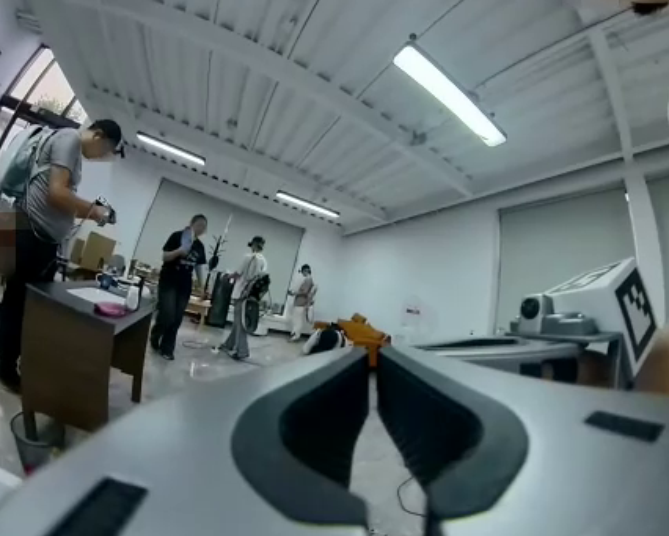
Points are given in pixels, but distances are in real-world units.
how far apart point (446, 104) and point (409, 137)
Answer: The distance is about 49.8 cm.
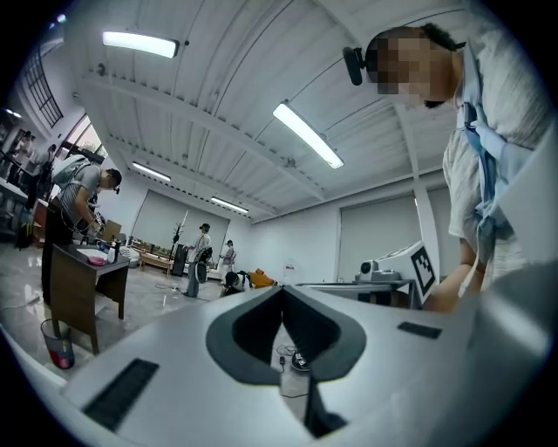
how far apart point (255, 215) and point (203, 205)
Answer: The distance is about 187.0 cm.
